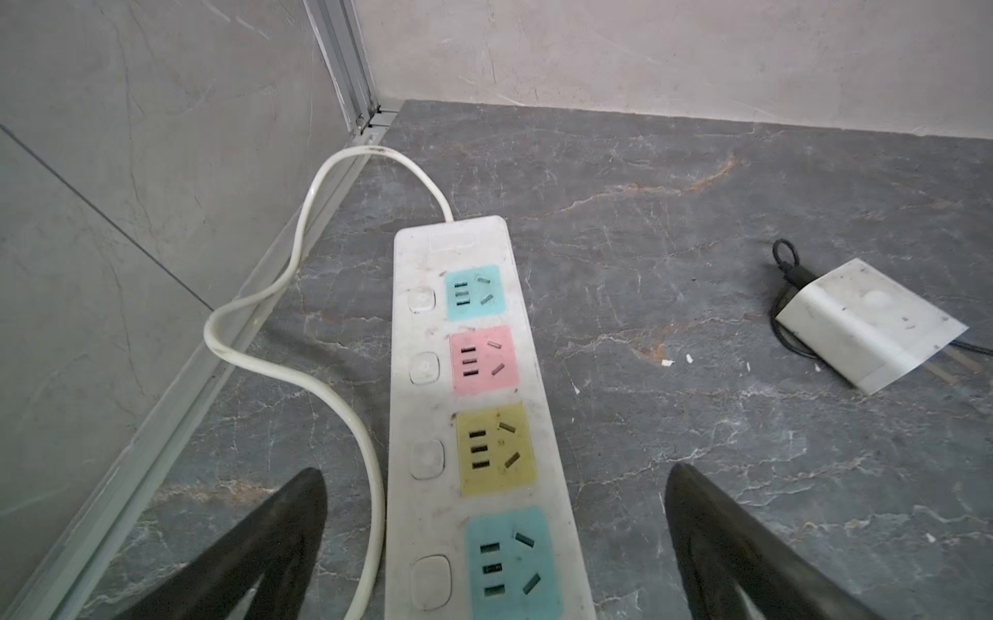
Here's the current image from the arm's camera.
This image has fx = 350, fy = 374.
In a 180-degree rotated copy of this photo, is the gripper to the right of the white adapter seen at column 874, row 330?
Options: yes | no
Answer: yes
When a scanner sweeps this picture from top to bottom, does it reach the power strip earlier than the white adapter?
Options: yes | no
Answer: no
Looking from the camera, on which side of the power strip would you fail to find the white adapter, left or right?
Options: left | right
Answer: left
